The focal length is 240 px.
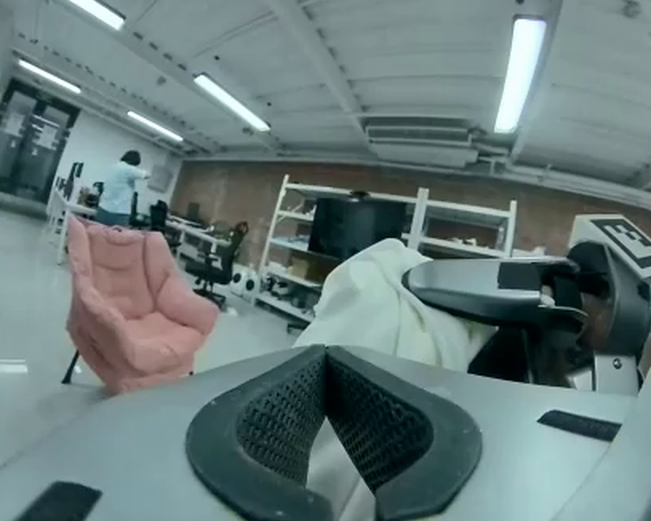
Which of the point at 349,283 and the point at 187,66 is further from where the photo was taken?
the point at 187,66

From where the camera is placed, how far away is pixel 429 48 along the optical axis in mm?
1501

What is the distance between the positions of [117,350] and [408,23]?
2660 mm

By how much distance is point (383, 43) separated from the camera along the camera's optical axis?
5.205 ft

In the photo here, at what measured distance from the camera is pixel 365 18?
1352 mm

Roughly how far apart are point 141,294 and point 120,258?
233mm

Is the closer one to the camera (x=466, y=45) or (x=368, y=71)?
(x=466, y=45)

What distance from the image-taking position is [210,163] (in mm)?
5417

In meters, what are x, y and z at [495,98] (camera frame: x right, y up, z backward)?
(1.723, 1.578, -1.809)

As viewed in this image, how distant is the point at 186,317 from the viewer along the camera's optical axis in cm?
114.9

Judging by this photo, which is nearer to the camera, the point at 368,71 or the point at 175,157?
the point at 368,71

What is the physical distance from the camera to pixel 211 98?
286.8 centimetres

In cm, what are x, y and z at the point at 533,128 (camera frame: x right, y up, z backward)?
(225.7, 134.8, -189.0)

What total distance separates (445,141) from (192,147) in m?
5.245

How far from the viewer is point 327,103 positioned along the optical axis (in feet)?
8.915

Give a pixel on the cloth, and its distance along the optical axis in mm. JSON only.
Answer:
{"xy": [381, 296], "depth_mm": 143}

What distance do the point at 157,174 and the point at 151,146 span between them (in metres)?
0.699

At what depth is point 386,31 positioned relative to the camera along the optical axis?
4.723ft
